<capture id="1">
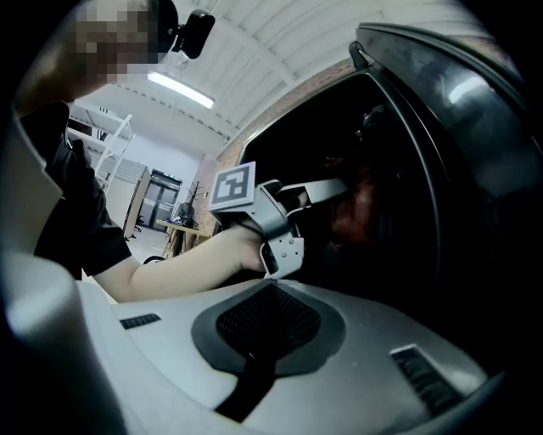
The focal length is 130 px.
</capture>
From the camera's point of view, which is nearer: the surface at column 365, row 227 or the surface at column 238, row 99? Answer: The surface at column 365, row 227
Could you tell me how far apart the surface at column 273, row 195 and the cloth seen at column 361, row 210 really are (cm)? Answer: 11.7 cm
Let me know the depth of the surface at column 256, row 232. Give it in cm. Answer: 15.6 cm
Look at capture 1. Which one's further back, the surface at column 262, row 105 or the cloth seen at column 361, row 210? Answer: The surface at column 262, row 105
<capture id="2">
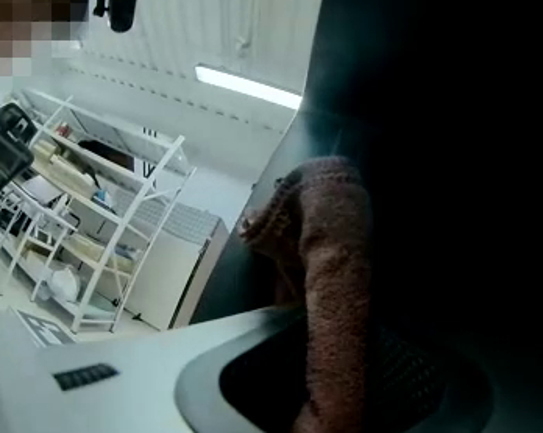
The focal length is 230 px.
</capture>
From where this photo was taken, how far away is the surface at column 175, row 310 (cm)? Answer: 304.0 cm
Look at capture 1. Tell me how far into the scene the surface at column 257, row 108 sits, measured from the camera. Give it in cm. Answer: 175.3 cm
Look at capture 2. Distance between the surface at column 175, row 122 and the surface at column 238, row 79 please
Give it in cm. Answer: 185.4 cm
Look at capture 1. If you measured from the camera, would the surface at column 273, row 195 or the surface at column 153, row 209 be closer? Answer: The surface at column 273, row 195
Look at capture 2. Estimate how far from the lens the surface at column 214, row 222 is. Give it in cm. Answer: 351.3 cm
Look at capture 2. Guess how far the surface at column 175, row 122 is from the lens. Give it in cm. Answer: 340.8 cm
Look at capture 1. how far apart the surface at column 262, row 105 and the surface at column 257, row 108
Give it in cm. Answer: 12.2 cm
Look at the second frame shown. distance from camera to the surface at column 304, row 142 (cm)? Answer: 16.6 cm
